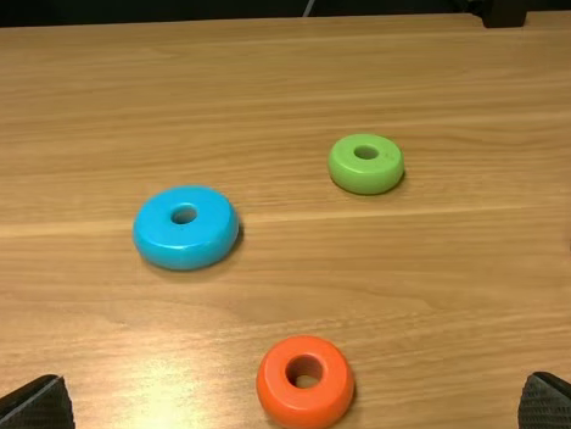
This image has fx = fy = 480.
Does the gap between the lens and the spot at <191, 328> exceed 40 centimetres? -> no
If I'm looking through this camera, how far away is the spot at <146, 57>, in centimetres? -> The spot at <146, 57> sits 50.0 centimetres from the camera.
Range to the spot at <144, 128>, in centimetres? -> In this image, the depth of the spot at <144, 128> is roughly 39.7 centimetres.
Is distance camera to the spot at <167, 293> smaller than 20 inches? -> yes
